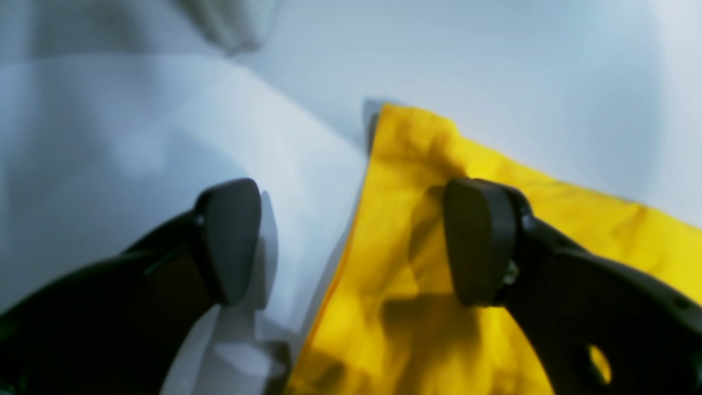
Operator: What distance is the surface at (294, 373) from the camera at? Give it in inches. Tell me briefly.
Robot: About 4.4 inches.
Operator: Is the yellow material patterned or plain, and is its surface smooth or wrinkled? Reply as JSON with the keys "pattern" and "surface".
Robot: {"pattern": "plain", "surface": "wrinkled"}
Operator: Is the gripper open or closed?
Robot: The gripper is open, with a wide gap between its fingers.
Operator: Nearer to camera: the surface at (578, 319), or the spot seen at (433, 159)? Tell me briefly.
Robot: Should be the surface at (578, 319).
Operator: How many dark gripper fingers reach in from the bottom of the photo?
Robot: Two fingers
